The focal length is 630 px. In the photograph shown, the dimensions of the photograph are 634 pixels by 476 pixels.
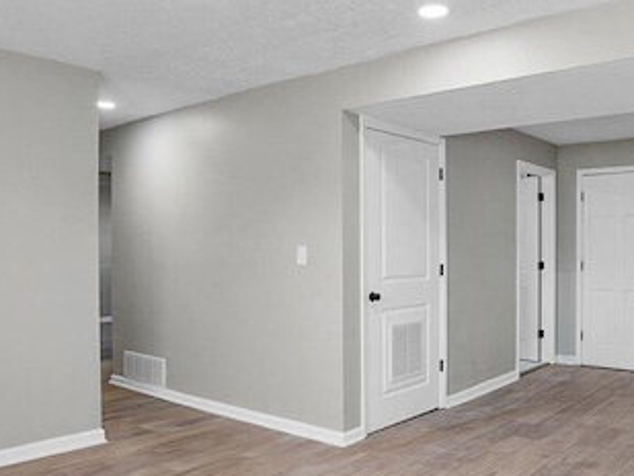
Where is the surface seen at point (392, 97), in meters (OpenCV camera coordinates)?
(0.47, -0.86, 3.84)

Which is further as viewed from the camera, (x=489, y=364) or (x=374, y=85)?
(x=489, y=364)

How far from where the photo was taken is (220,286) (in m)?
5.02

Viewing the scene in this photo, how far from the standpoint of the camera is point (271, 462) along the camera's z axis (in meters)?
3.86

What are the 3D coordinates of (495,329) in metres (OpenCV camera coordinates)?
(1.64, 0.83, 5.66)

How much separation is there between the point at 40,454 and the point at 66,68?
247cm

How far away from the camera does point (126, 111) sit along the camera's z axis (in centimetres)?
551

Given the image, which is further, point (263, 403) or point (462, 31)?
point (263, 403)

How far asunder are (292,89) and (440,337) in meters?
2.23

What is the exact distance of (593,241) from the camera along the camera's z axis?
6.64 metres

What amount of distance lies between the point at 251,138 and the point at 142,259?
68.1 inches

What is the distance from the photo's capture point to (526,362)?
6.78m

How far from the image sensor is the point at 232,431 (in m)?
4.53

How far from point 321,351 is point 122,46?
2.31m

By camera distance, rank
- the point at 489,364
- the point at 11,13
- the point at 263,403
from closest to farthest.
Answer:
the point at 11,13, the point at 263,403, the point at 489,364

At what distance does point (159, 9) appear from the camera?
3.21 meters

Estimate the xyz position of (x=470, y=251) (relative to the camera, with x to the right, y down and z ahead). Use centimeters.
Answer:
(133, 11, 533)

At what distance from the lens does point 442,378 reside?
16.4 feet

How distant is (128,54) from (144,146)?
1.91 metres

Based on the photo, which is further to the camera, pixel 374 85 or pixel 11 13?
pixel 374 85

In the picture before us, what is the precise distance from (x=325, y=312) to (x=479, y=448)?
4.36 feet

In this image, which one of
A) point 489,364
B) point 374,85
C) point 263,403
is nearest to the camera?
point 374,85

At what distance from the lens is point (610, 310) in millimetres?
6498
